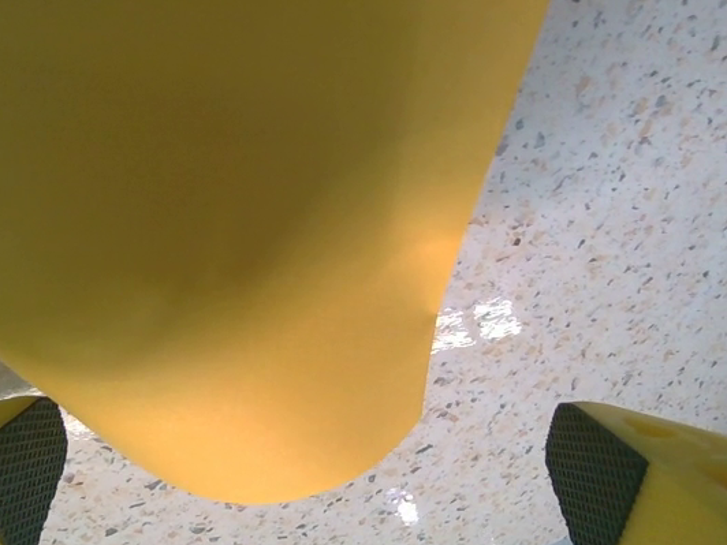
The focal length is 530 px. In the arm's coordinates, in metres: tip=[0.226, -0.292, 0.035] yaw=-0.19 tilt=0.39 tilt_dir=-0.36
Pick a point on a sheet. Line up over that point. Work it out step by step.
Sheet: pixel (230, 175)
Where the gripper would land: (278, 368)
Error right in the image ≈ -0.006 m
Error up in the image ≈ 0.044 m
Image right, in the arm's axes = (cos(yaw), sin(yaw)) = (cos(-0.19), sin(-0.19)) = (0.982, -0.189)
Image up, in the arm's axes = (-sin(yaw), cos(yaw)) = (0.189, 0.982)
Move = error right · image right + error up · image up = -0.006 · (0.982, -0.189) + 0.044 · (0.189, 0.982) = (0.002, 0.044) m
New position = tip + move = (0.226, -0.292) + (0.002, 0.044) = (0.228, -0.248) m
Length of the move = √(0.002² + 0.044²) = 0.044 m
Lined up already (within 0.02 m)? 0.044 ≥ 0.02, so no
